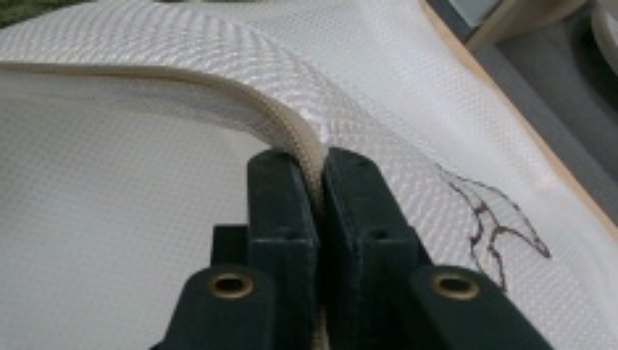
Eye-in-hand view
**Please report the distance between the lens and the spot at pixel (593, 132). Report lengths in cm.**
157.8

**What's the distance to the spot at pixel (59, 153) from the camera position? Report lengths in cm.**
24.2

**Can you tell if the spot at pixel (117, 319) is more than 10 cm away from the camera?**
yes

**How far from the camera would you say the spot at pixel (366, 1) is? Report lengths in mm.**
406

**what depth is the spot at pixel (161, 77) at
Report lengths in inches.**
5.3

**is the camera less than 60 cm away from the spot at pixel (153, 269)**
yes

